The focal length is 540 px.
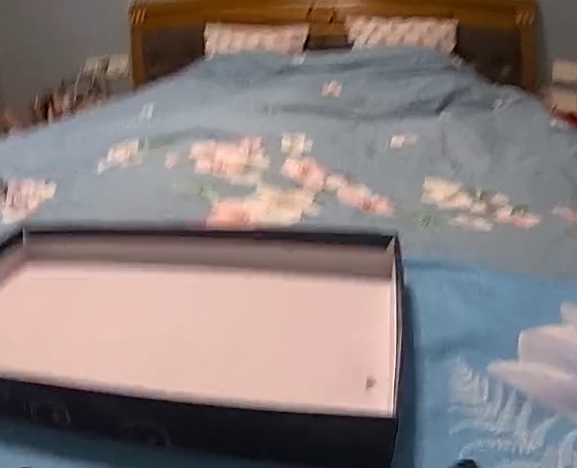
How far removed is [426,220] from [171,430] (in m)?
0.53

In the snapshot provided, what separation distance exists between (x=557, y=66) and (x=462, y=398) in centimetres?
228.9

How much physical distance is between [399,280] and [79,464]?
197 mm

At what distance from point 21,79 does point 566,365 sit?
3.05m

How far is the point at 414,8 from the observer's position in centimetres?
205.7

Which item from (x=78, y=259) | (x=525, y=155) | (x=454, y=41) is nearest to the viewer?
(x=78, y=259)

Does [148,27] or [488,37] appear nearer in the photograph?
[488,37]

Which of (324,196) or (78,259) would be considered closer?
(78,259)

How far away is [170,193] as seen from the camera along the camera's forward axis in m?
0.67

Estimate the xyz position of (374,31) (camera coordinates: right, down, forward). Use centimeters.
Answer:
(34.6, -80.9, 201.0)

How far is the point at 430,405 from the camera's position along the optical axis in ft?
0.80

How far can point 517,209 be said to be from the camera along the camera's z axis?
791 mm

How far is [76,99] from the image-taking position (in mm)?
2502

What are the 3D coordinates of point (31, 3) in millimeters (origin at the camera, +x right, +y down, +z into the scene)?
(-1324, -1301, 2470)

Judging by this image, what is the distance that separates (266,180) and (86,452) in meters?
0.57

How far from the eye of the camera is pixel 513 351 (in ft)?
0.92

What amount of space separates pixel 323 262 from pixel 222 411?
17.9 centimetres

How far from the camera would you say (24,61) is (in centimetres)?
261.5

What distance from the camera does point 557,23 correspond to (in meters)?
2.00

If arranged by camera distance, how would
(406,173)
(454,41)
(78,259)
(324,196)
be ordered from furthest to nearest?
(454,41) → (406,173) → (324,196) → (78,259)

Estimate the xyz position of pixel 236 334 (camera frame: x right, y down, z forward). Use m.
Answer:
(-0.030, 0.057, 0.302)

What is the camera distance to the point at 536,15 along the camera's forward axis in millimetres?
1996
